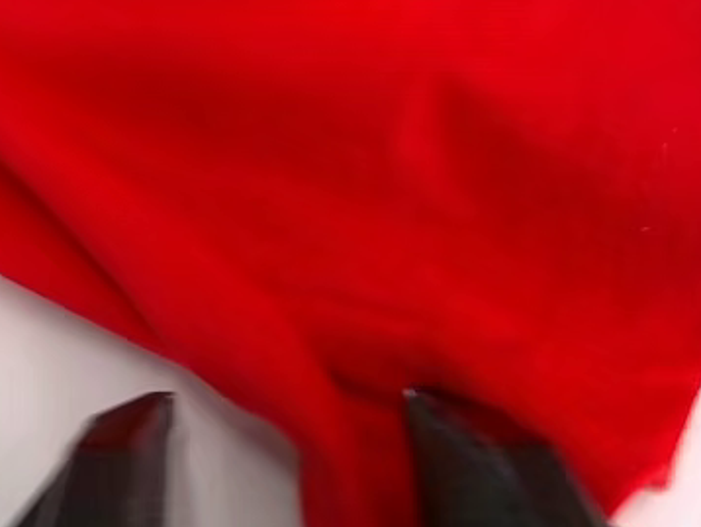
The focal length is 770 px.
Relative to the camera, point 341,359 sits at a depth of 9.4 centimetres.
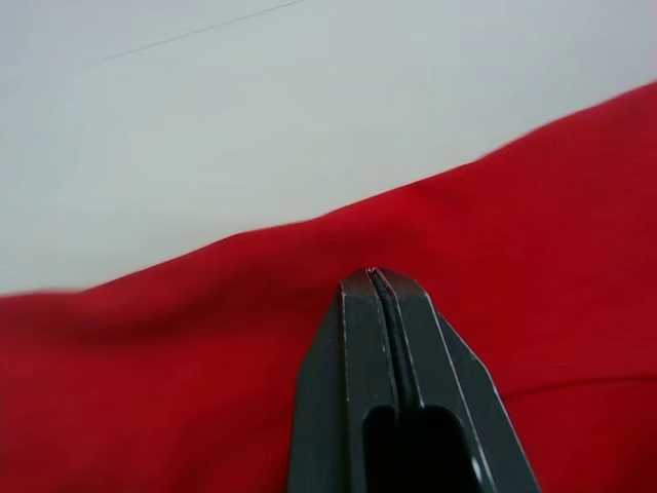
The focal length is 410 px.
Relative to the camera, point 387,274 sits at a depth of 8.2 centimetres.
